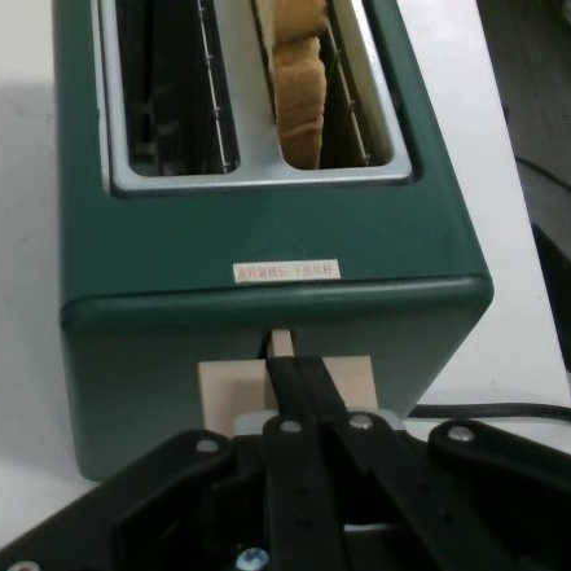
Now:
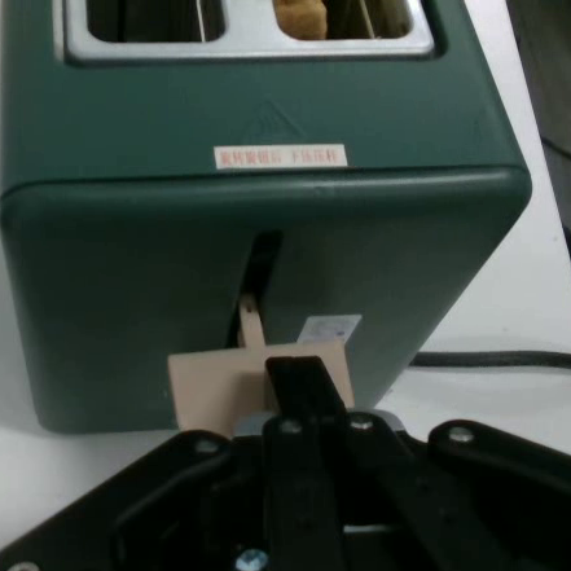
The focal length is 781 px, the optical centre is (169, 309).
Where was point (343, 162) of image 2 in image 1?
[337, 275]
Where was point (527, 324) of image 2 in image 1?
[513, 377]
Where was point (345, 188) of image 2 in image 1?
[338, 295]
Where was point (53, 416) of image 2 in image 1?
[93, 469]
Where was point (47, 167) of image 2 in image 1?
[99, 283]
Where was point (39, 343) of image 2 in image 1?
[86, 413]
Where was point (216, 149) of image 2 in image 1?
[235, 266]
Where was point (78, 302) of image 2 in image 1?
[121, 382]
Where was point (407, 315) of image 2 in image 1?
[397, 386]
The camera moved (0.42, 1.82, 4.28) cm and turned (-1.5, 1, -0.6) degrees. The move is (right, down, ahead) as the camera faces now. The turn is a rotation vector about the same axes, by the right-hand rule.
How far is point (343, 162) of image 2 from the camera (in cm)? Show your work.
Same point in image 1: (337, 275)
Lens distortion: small
With the camera's turn undone = (337, 275) rotated by (1.5, -1, 0.6) degrees = (323, 256)
Shift in y = 256 − 162 = 94 px
Pixels from centre = 256 − 309 = -53 px
Depth = (focal length × move down − pixels from centre × move ahead) ÷ shift = (781 × 1.82 − (-53) × 4.28) ÷ 94 = (1421.42 − (-226.84)) ÷ 94 = 1648.26 ÷ 94 = 17.5 cm
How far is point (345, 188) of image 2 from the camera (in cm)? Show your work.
Same point in image 1: (338, 295)
Lens distortion: small
With the camera's turn undone = (338, 295) rotated by (1.5, -1, 0.6) degrees = (324, 276)
Shift in y = 276 − 188 = 88 px
Pixels from centre = 276 − 309 = -33 px
Depth = (focal length × move down − pixels from centre × move ahead) ÷ shift = (781 × 1.82 − (-33) × 4.28) ÷ 88 = (1421.42 − (-141.24)) ÷ 88 = 1562.66 ÷ 88 = 17.8 cm
